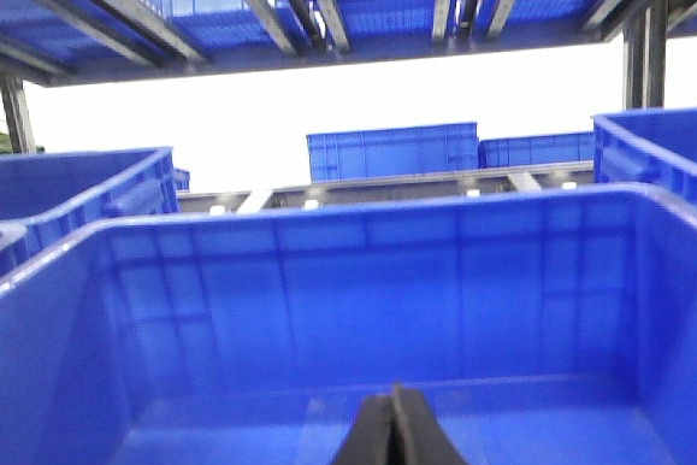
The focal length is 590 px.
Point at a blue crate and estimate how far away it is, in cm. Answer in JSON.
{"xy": [442, 147], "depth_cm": 151.2}
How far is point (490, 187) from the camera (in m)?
1.131
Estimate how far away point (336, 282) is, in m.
0.468
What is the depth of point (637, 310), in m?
0.451
